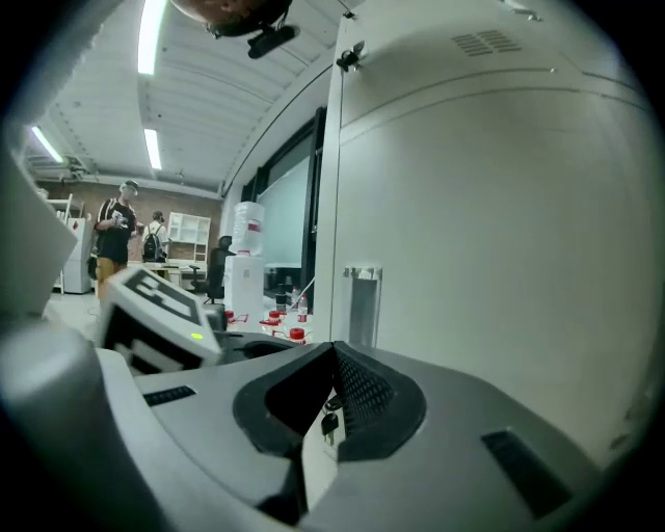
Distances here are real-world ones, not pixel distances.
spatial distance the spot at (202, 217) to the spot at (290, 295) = 3.69 m
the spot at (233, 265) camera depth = 1.13 m
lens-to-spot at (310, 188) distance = 1.29 m
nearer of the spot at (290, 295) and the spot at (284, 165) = the spot at (290, 295)
